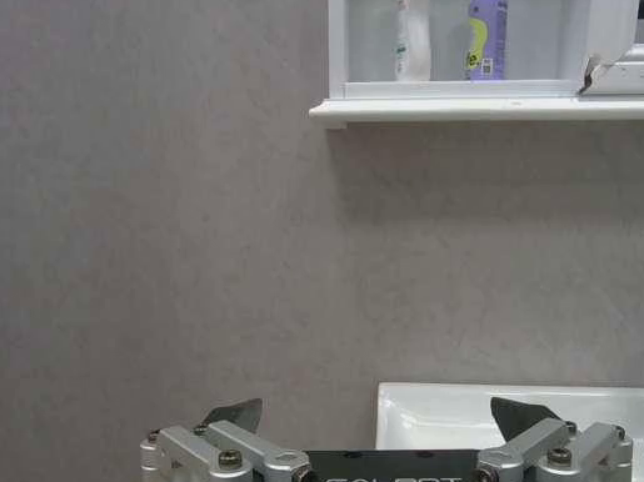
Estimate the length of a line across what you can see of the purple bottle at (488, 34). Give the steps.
Physical size ≈ 3.8 cm
Edges: (471, 34), (505, 35)
Apparent size = √((505 - 471)² + (35 - 34)²) = 34 px
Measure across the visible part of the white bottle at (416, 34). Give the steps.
Physical size ≈ 3.6 cm
Edges: (398, 34), (429, 34)
Apparent size = 429 - 398 = 31 px
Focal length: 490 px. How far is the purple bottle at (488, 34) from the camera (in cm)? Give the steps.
Depth = focal length · physical size / apparent size = 490 · 3.8 / 34 = 54.8 cm
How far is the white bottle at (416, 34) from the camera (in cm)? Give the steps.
Depth = focal length · physical size / apparent size = 490 · 3.6 / 31 = 56.9 cm
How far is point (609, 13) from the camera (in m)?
0.507
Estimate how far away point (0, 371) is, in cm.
80.1
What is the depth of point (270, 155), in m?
0.682
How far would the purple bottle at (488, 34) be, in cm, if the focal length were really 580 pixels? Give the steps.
Depth = focal length · physical size / apparent size = 580 · 3.8 / 34 = 64.8 cm
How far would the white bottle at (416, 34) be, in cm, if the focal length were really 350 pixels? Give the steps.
Depth = focal length · physical size / apparent size = 350 · 3.6 / 31 = 40.6 cm
